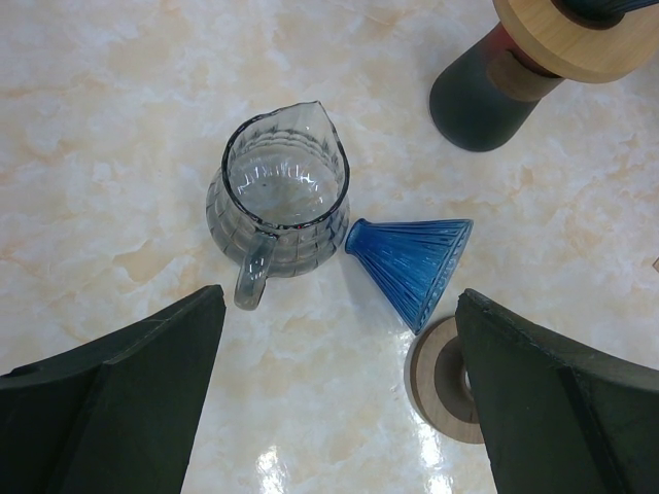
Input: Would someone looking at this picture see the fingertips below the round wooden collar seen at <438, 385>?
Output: No.
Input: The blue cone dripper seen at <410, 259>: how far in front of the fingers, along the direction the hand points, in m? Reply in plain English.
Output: The blue cone dripper seen at <410, 259>: 0.094 m.
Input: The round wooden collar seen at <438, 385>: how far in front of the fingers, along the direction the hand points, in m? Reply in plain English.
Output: The round wooden collar seen at <438, 385>: 0.038 m.
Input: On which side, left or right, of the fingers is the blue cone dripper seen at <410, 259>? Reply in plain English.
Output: Hmm, right.
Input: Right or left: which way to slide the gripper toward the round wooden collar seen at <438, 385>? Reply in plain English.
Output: Right, judging by the image.
